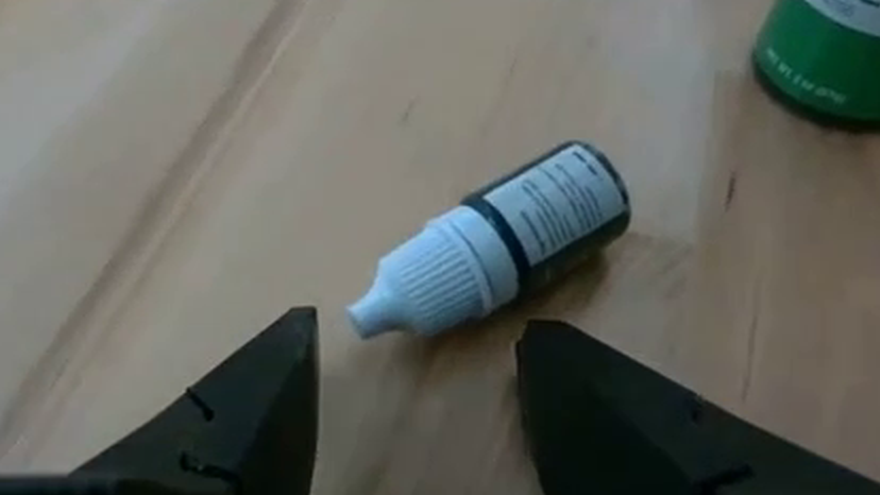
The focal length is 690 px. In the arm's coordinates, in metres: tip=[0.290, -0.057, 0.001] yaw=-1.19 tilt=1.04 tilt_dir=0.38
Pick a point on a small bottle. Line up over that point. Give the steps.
Small bottle: pixel (523, 228)
Spot straight below the gripper: (426, 341)
Error right in the picture ~ 0.015 m
Error up in the picture ~ 0.012 m
Picture right, in the arm's axes = (cos(yaw), sin(yaw)) = (cos(-1.19), sin(-1.19)) = (0.372, -0.928)
Picture up, in the arm's axes = (-sin(yaw), cos(yaw)) = (0.928, 0.372)
Move = error right * picture right + error up * picture up = 0.015 * (0.372, -0.928) + 0.012 * (0.928, 0.372) = (0.017, -0.009) m
Target = tip + move = (0.290, -0.057) + (0.017, -0.009) = (0.307, -0.066) m
Distance to move = sqrt(0.017**2 + (-0.009)**2) = 0.019 m
Lined up before the move (within 0.02 m)? 0.019 < 0.02, so yes
